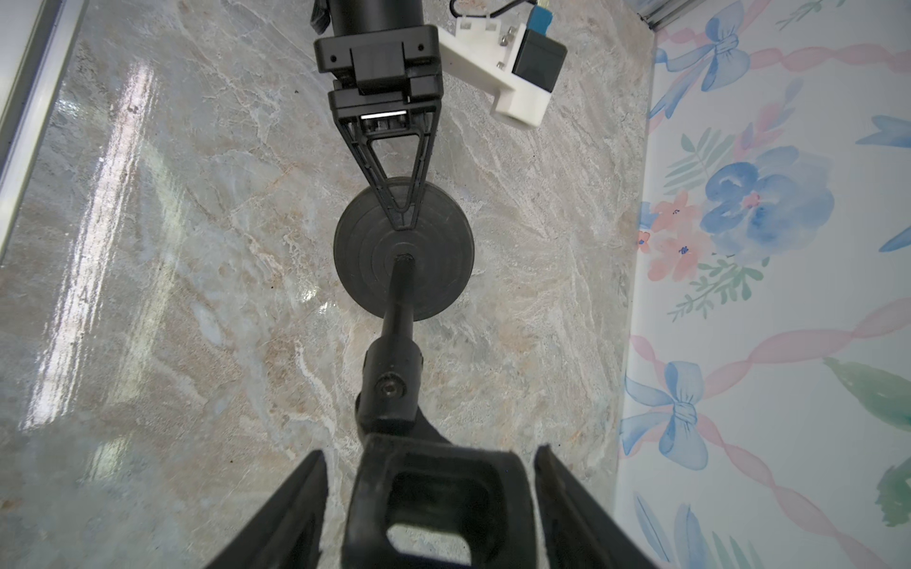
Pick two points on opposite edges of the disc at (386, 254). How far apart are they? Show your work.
Real span ~ 10.9 cm
Edges: (334, 259), (473, 246)
Apparent span = sqrt((473 - 334)**2 + (259 - 246)**2) = 140 px
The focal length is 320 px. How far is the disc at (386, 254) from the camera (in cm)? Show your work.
Distance from the camera = focal length * real span / apparent span = 320 * 10.9 / 140 = 24.9 cm
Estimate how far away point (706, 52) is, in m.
0.55
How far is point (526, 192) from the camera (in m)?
0.44
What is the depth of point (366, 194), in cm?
23.2
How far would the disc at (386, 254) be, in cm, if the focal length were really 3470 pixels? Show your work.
Distance from the camera = focal length * real span / apparent span = 3470 * 10.9 / 140 = 270.2 cm
